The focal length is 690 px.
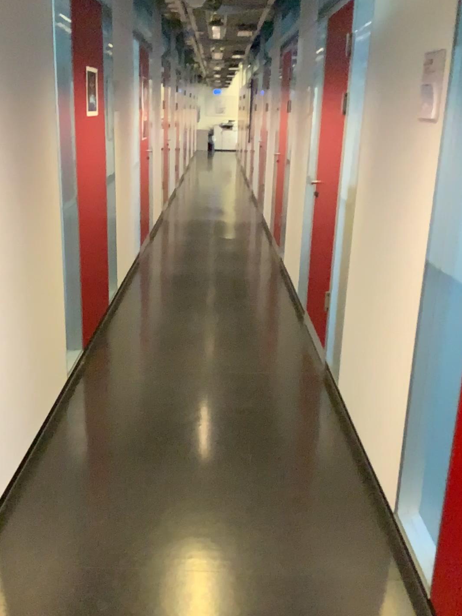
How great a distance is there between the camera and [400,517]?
261cm

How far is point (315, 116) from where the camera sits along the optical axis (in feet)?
16.1

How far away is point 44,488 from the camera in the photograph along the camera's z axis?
2789mm

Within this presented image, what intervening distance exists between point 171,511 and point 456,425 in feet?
3.95

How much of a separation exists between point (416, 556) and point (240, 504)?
0.70 meters

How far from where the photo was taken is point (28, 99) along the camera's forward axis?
2792 mm

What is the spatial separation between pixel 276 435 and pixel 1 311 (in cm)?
146

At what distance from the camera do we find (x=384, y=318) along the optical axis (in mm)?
2915

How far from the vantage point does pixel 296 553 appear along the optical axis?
8.02 feet

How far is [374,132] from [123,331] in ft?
7.85

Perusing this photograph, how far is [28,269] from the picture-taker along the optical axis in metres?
2.90

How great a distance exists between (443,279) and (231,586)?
1248mm

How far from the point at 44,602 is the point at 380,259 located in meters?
1.92

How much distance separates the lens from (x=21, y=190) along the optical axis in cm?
277

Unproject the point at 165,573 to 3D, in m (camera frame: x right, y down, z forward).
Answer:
(-0.22, 0.90, 2.30)

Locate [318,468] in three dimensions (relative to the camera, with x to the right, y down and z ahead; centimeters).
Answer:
(39, 71, 306)

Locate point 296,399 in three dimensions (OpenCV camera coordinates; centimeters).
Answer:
(34, 49, 366)

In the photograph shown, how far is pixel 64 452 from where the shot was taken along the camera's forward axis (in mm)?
3094
